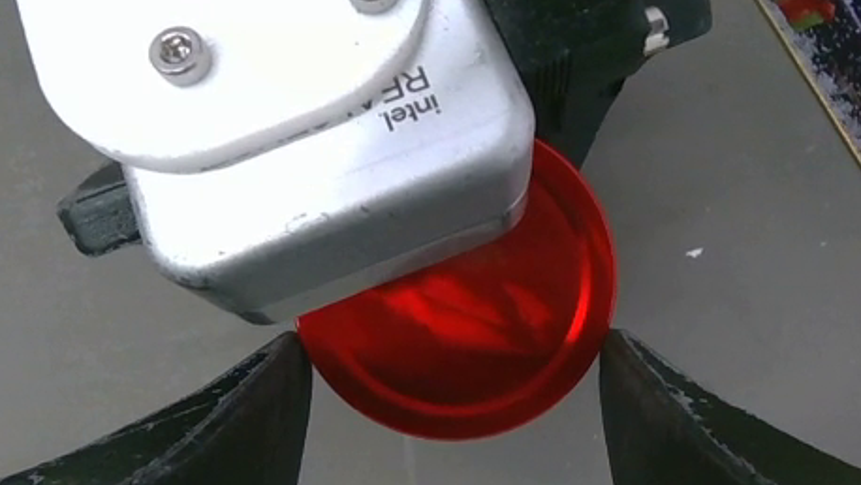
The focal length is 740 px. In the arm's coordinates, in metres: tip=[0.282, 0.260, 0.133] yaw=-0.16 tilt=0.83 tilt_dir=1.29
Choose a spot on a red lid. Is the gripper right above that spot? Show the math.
Red lid: pixel (467, 346)
Going straight down, the gripper lands at: (455, 350)
Gap right in the image ≈ 0.002 m
Gap up in the image ≈ 0.002 m
Image right, in the arm's axes = (cos(yaw), sin(yaw)) = (cos(-0.16), sin(-0.16)) = (0.987, -0.159)
Image up, in the arm's axes = (-sin(yaw), cos(yaw)) = (0.159, 0.987)
Move = gap right × image right + gap up × image up = 0.002 × (0.987, -0.159) + 0.002 × (0.159, 0.987) = (0.002, 0.002) m
Goal = tip + move = (0.282, 0.260) + (0.002, 0.002) = (0.284, 0.262) m
Distance to move = √(0.002² + 0.002²) = 0.003 m
Lined up (within 0.02 m)? 0.003 < 0.02, so yes
